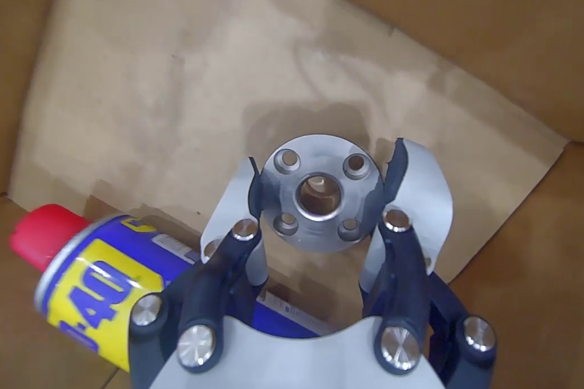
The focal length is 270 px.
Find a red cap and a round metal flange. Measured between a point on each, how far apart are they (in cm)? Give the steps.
Red cap: pixel (43, 231), depth ≈ 13.3 cm
Round metal flange: pixel (319, 194), depth ≈ 11.9 cm
Offset across the image ≈ 14.4 cm
Depth offset = 13.3 - 11.9 = 1.4 cm
Distance = √(offset across the image² + depth offset²) = √(14.4² + 1.4²) = 14.5 cm
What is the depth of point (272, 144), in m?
0.152
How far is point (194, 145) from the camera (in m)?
0.158
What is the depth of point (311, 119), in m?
0.147
